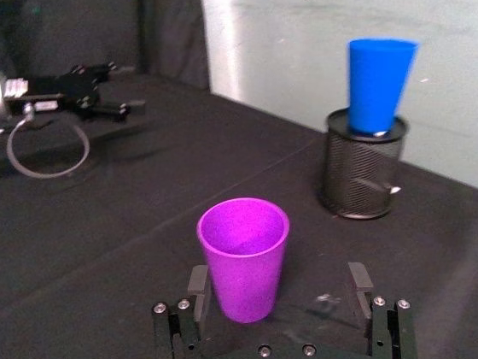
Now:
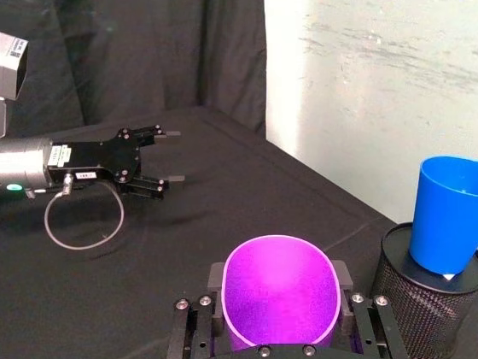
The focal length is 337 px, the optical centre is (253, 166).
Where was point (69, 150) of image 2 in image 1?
[26, 82]
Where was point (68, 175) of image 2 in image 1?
[28, 104]
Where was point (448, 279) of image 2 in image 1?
[380, 135]
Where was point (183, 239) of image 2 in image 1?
[148, 168]
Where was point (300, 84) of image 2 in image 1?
[240, 49]
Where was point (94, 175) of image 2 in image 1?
[55, 105]
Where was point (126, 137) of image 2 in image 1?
[81, 71]
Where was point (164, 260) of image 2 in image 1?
[133, 183]
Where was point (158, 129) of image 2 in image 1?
[112, 65]
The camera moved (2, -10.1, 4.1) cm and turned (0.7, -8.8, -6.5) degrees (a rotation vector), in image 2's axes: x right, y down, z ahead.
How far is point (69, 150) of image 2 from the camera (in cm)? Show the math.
Match in image 1: (26, 82)
Lens distortion: small
With the camera's turn undone = (26, 82) rotated by (-0.7, 8.8, 6.5) degrees = (105, 73)
Parallax in y = 73 - 150 = -77 px
Pixels from centre = 73 - 166 = -93 px
Depth = (focal length * move down - pixels from centre * move ahead) / parallax = (337 * (-10.1) - (-93) * 4.1) / (-77) = (-3403.7 - (-381.3)) / (-77) = -3022.4 / (-77) = 39.3 cm
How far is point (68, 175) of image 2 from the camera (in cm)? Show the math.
Match in image 1: (28, 104)
Lens distortion: small
With the camera's turn undone = (28, 104) rotated by (-0.7, 8.8, 6.5) degrees = (104, 93)
Parallax in y = 93 - 175 = -82 px
Pixels from centre = 93 - 166 = -73 px
Depth = (focal length * move down - pixels from centre * move ahead) / parallax = (337 * (-10.1) - (-73) * 4.1) / (-82) = (-3403.7 - (-299.3)) / (-82) = -3104.4 / (-82) = 37.9 cm
